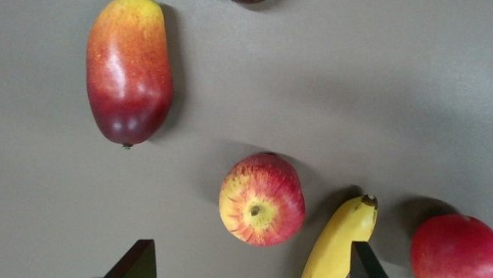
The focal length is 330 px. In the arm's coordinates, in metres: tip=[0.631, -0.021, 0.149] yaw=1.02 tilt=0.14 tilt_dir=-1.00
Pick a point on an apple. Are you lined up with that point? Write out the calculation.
Apple: pixel (262, 202)
Where the gripper would land: (267, 188)
Gap right in the image ~ -0.004 m
Gap up in the image ~ -0.012 m
Image right, in the arm's axes = (cos(yaw), sin(yaw)) = (cos(1.02), sin(1.02)) = (0.523, 0.852)
Image up, in the arm's axes = (-sin(yaw), cos(yaw)) = (-0.852, 0.523)
Move = gap right * image right + gap up * image up = -0.004 * (0.523, 0.852) + (-0.012) * (-0.852, 0.523) = (0.008, -0.010) m
New position = tip + move = (0.631, -0.021) + (0.008, -0.010) = (0.639, -0.031) m
Length of the move = sqrt(0.008**2 + (-0.010)**2) = 0.013 m
Lined up (within 0.02 m)? 0.013 < 0.02, so yes
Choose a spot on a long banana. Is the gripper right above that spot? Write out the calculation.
Long banana: pixel (351, 223)
Where the gripper would land: (267, 188)
Gap right in the image ~ 0.071 m
Gap up in the image ~ -0.045 m
Image right, in the arm's axes = (cos(yaw), sin(yaw)) = (cos(1.02), sin(1.02)) = (0.523, 0.852)
Image up, in the arm's axes = (-sin(yaw), cos(yaw)) = (-0.852, 0.523)
Move = gap right * image right + gap up * image up = 0.071 * (0.523, 0.852) + (-0.045) * (-0.852, 0.523) = (0.075, 0.037) m
New position = tip + move = (0.631, -0.021) + (0.075, 0.037) = (0.706, 0.016) m
Length of the move = sqrt(0.075**2 + 0.037**2) = 0.084 m
Lined up (within 0.02 m)? 0.084 >= 0.02, so no
